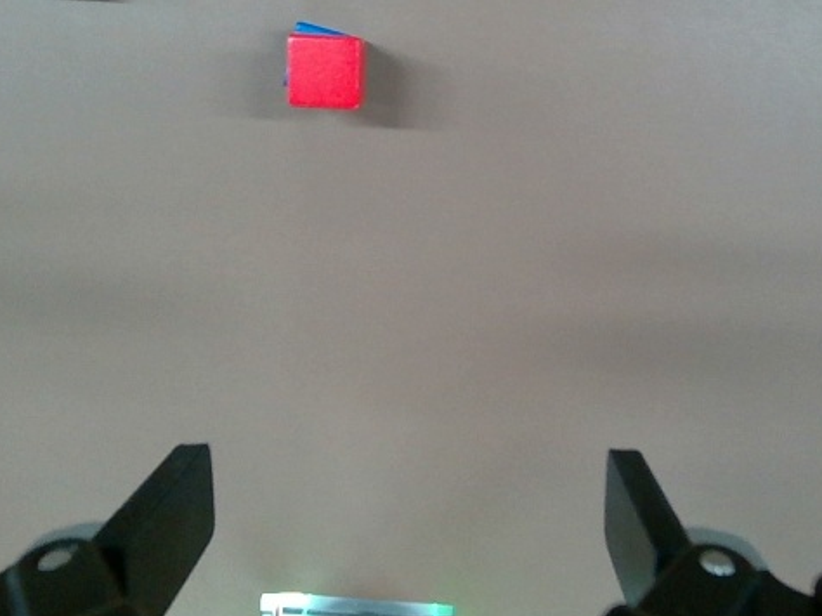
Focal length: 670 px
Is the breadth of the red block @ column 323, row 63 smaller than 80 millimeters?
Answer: yes
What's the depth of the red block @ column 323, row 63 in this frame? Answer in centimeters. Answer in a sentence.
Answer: The red block @ column 323, row 63 has a depth from the camera of 48.5 centimeters.
